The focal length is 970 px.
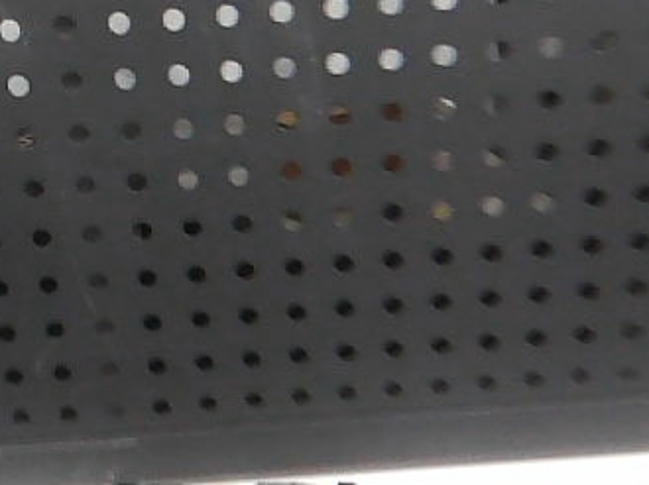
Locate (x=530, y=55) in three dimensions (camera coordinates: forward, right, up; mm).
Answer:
(309, 62, 57)

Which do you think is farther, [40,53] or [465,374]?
[465,374]

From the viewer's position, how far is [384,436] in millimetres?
346

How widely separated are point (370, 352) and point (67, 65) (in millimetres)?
137

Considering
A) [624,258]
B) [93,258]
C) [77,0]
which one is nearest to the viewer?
[77,0]

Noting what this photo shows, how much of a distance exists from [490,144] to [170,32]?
0.11 meters

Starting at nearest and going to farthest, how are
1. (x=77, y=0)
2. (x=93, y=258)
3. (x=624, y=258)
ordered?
1. (x=77, y=0)
2. (x=93, y=258)
3. (x=624, y=258)

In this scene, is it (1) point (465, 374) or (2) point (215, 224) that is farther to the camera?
(1) point (465, 374)

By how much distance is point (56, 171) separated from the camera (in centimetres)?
30.1

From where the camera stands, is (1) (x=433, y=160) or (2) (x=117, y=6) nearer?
(2) (x=117, y=6)

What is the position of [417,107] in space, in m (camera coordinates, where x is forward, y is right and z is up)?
(0.309, 0.028, 0.042)

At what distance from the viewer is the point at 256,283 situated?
0.32 meters

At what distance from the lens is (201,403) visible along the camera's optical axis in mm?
334

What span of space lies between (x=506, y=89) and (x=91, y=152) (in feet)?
0.42

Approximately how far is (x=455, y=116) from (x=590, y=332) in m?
0.09

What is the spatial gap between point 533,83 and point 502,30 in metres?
0.02

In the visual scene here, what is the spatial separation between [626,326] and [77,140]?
0.633 ft

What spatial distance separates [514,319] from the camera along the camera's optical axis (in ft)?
1.10

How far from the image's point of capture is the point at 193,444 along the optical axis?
13.31 inches

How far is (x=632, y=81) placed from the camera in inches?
12.43

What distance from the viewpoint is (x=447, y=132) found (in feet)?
1.03

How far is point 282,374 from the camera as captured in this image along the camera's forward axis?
33.3cm

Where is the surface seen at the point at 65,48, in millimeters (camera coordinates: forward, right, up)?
(290, -77, 58)
